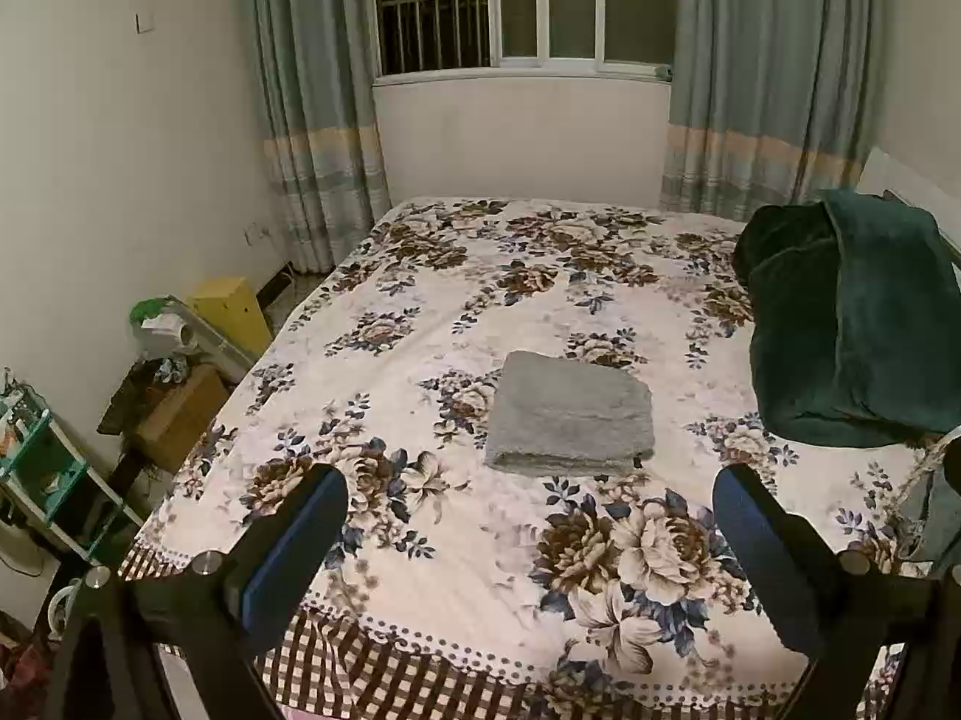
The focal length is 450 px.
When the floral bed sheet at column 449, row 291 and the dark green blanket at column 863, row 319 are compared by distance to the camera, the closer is the dark green blanket.
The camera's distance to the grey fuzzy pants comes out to 0.813 m.
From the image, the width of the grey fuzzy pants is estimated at 0.303 m.
